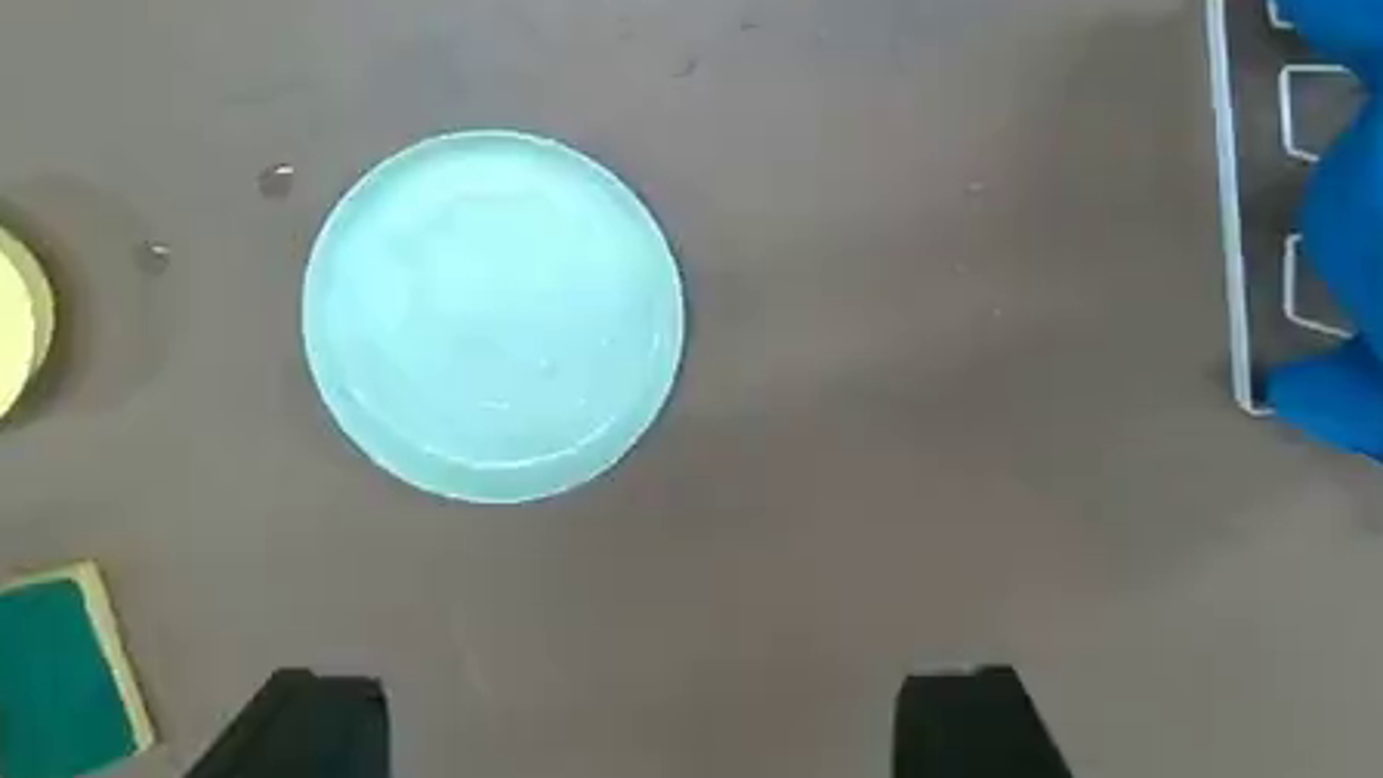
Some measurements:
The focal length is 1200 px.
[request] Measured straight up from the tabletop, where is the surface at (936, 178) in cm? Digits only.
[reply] 0
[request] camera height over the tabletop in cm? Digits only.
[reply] 60
